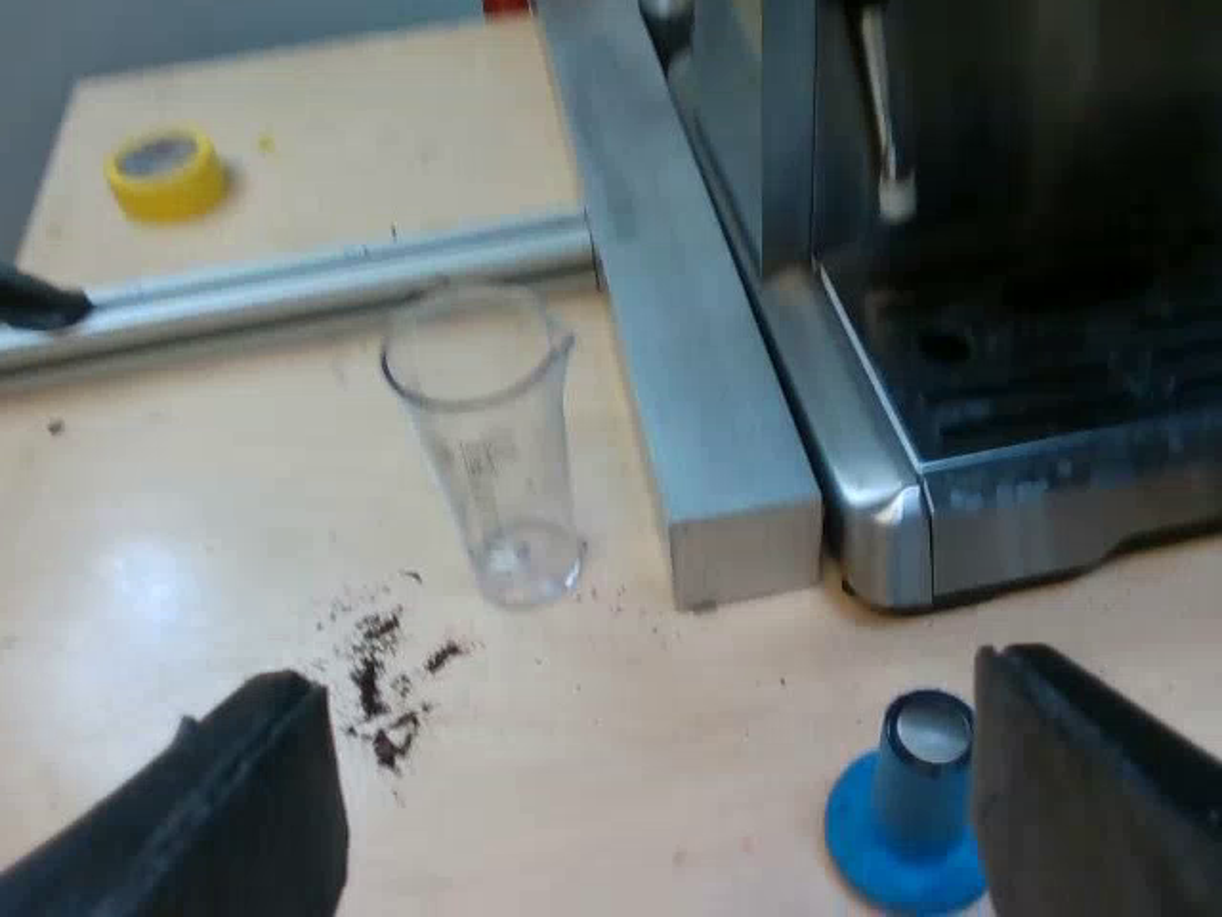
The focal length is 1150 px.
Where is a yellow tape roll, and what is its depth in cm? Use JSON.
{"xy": [168, 174], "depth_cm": 59.0}
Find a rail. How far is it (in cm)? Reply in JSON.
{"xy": [287, 287], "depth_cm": 50.6}
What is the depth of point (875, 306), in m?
0.421
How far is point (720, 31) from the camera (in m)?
0.448
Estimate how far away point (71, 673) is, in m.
0.413
